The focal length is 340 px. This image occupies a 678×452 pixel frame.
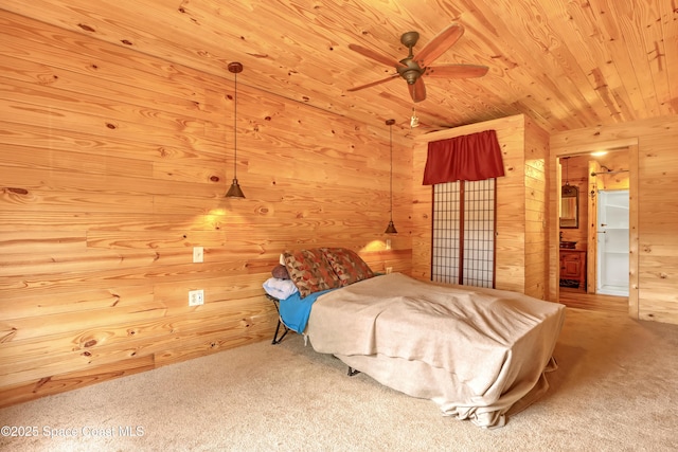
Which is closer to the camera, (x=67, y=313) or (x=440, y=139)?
(x=67, y=313)

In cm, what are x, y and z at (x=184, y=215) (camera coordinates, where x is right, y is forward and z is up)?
(-126, 281, 9)

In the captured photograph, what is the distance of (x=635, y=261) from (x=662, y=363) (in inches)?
72.7

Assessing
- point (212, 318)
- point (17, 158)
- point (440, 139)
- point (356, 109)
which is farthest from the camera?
point (440, 139)

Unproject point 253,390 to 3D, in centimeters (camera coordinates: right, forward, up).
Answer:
(-57, 232, -111)

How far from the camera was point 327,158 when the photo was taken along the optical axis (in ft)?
12.6

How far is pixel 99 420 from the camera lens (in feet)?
6.45

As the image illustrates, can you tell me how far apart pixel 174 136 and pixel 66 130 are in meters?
0.68

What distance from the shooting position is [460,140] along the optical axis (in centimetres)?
432

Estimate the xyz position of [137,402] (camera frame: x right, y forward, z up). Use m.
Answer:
(-1.26, 2.15, -1.11)

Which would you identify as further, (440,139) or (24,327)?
(440,139)

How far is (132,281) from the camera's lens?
2.55 m

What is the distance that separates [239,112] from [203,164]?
61cm

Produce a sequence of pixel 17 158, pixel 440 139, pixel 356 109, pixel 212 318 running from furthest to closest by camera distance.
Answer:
pixel 440 139 > pixel 356 109 > pixel 212 318 > pixel 17 158

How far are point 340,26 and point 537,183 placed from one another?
3.23 metres

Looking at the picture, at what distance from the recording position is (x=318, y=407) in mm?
2115

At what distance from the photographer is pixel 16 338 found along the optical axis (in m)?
2.13

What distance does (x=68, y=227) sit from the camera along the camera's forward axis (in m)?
2.30

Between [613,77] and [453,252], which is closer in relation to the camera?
[613,77]

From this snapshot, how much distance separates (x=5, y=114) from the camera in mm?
2109

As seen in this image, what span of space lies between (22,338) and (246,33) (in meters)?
2.44

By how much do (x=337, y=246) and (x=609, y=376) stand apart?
101 inches

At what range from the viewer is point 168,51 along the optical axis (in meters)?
2.57
